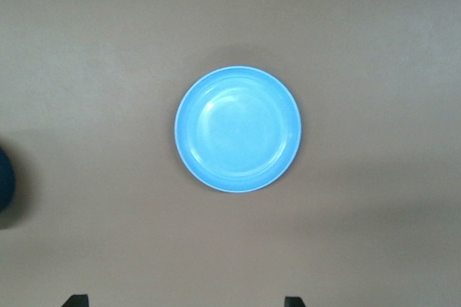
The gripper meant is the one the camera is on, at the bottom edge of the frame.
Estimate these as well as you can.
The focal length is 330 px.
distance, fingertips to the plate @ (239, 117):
40.4 centimetres
